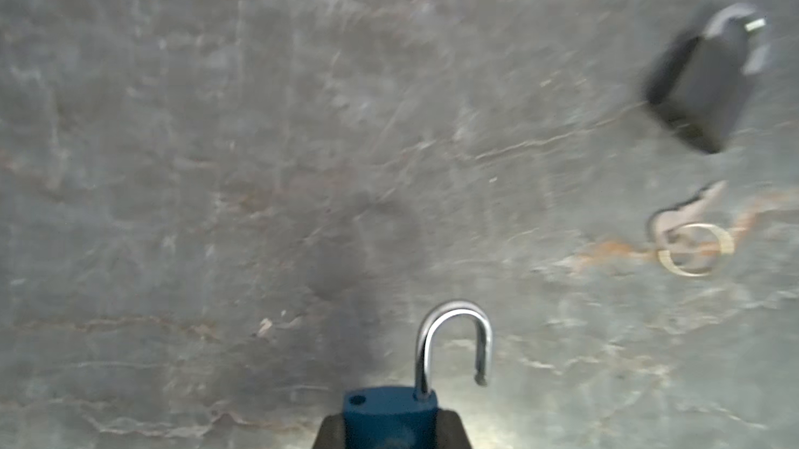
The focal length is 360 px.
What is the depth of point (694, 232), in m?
0.149
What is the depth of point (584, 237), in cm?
14.0
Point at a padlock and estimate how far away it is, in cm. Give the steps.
Pixel: (704, 75)
Endpoints: (677, 134), (741, 3)
Size in pixels = sqrt((741 - 677)^2 + (134 - 3)^2) = 146 px
Physical size: about 6.0 cm
Distance = focal length * physical size / size in pixels = 360 * 6.0 / 146 = 14.8 cm
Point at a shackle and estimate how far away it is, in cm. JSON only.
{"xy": [442, 317], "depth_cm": 9.8}
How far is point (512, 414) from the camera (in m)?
0.137
